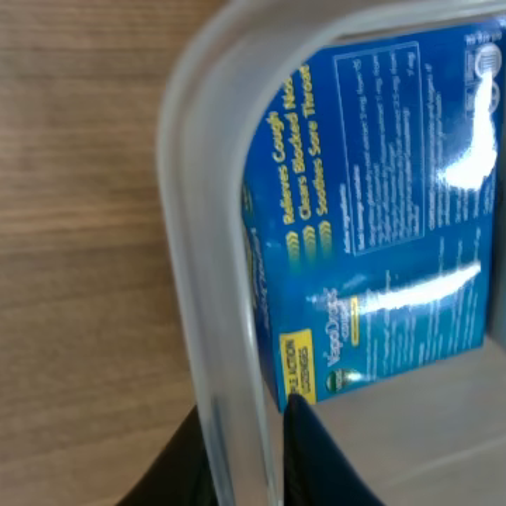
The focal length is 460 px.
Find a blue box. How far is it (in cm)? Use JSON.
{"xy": [370, 177], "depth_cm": 12.0}
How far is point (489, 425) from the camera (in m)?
0.24
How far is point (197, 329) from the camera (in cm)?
16.6
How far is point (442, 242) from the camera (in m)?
0.13
